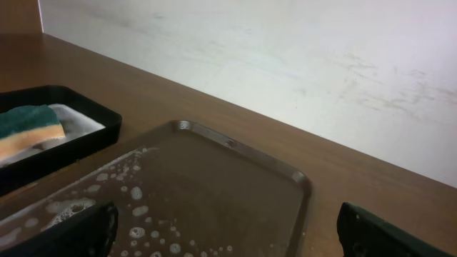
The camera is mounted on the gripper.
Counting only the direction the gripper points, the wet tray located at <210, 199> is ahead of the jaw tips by 7.4 inches.
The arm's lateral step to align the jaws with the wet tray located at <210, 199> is 1.0 inches to the left.
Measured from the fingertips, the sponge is 15.3 inches away.
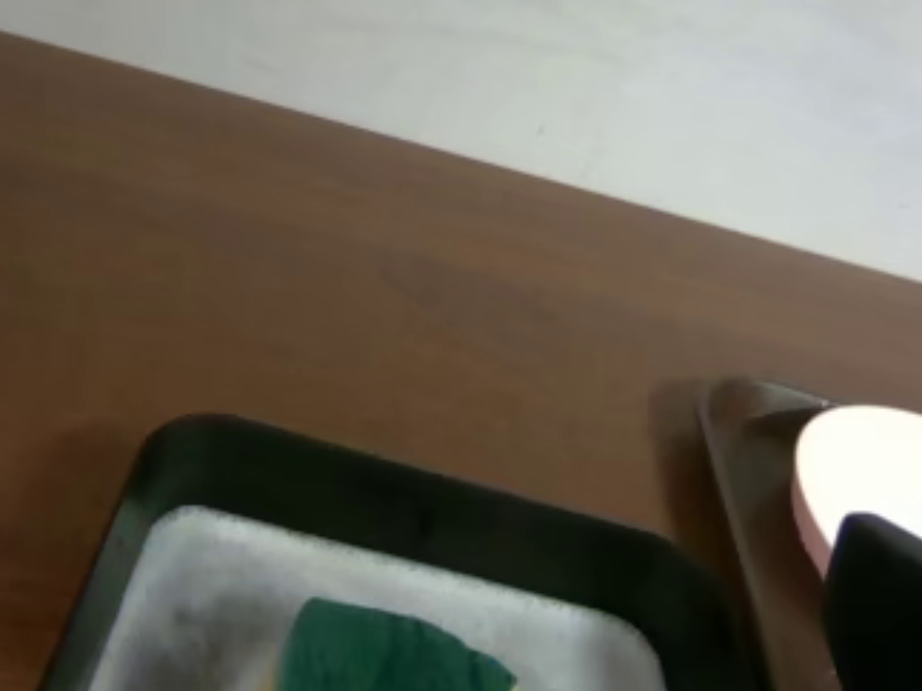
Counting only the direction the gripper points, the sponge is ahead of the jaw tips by 3.7 inches.
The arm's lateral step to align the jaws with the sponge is 0.1 inches to the right.
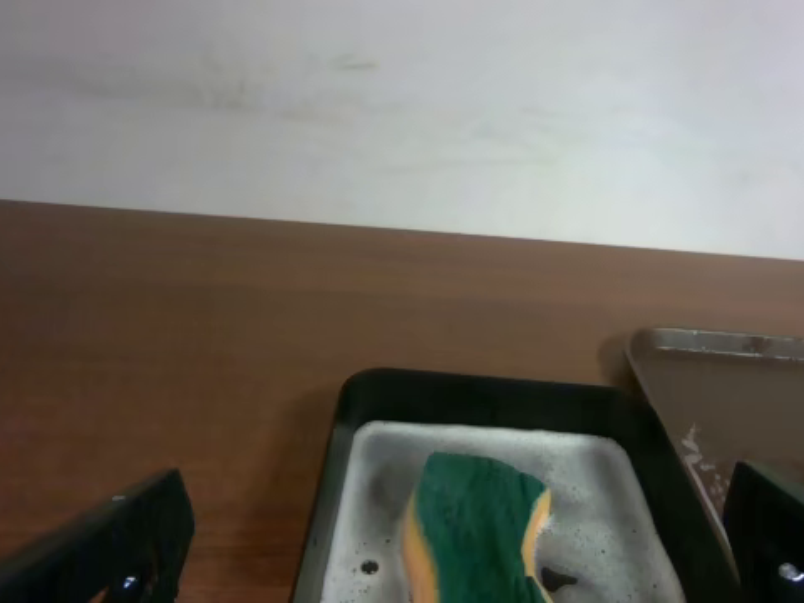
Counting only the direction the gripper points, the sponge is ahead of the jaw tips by 4.7 inches.
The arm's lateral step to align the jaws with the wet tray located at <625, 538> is 3.5 inches to the right.
